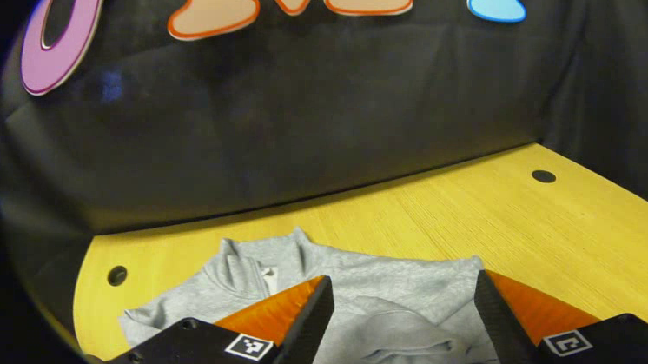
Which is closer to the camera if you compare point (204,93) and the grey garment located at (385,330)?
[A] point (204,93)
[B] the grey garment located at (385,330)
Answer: B
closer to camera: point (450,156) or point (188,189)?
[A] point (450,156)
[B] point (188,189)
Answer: B
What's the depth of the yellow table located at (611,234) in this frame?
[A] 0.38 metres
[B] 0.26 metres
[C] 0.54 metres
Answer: B
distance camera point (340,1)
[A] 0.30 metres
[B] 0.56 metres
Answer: A
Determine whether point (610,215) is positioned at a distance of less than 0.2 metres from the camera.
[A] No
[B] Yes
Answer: A
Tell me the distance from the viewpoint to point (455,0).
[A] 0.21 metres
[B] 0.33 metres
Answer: B
